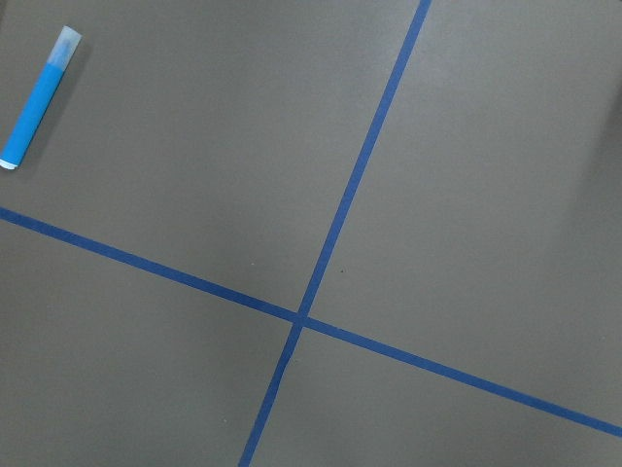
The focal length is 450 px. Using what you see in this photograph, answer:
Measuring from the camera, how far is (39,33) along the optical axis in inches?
15.52

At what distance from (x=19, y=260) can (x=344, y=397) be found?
32.6 centimetres

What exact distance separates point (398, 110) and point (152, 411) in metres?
0.37

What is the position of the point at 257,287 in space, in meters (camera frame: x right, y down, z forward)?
(-0.051, 0.052, 0.423)

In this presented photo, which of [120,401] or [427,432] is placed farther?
[427,432]

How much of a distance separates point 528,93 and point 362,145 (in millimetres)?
173

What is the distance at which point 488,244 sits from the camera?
1.447 ft

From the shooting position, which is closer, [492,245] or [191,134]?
[191,134]

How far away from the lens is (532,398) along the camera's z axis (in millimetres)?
454

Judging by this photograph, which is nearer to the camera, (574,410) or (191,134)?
(191,134)

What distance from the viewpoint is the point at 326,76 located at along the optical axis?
41.9 cm

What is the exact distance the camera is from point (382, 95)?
1.392 ft

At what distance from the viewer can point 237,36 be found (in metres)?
0.41

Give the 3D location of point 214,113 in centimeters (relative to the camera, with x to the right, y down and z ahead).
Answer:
(-8.9, -10.9, 41.1)

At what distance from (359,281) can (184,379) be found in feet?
0.62

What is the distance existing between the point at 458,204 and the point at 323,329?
17.8cm

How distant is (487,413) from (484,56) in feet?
1.16

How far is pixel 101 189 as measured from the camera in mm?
406

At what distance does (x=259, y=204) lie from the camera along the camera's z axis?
0.42 m

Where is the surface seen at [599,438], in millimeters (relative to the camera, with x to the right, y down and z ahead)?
(300, 215, 464)

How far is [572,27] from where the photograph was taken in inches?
17.25
